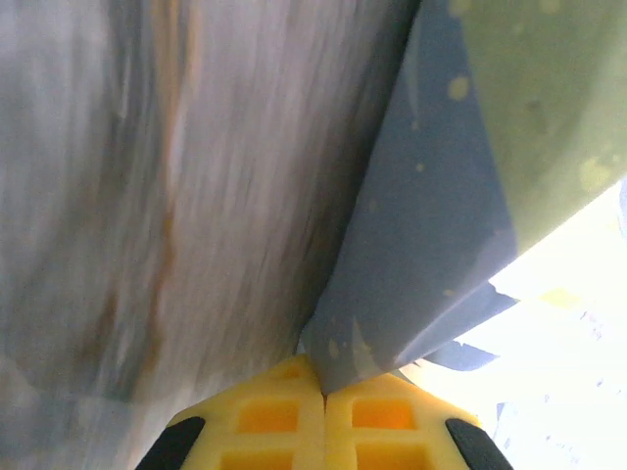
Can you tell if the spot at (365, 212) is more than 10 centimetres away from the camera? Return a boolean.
False
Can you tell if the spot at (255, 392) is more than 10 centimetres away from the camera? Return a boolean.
False
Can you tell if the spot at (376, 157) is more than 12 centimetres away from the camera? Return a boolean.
False
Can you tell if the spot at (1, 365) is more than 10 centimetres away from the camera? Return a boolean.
False
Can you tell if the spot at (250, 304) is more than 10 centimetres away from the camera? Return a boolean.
False
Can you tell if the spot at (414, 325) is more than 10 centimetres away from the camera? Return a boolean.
False
